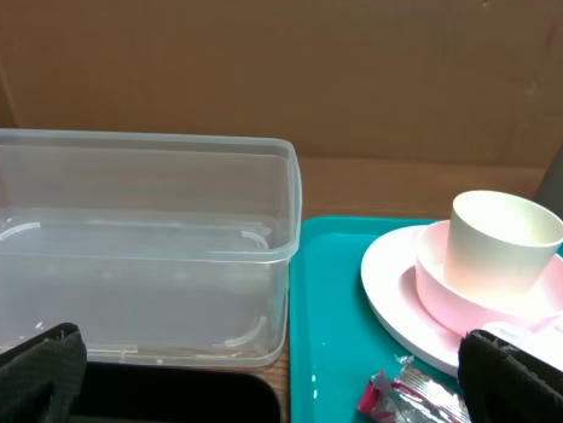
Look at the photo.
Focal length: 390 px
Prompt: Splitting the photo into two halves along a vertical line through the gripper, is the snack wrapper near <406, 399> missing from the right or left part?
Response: Left.

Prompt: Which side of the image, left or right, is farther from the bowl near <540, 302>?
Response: Left.

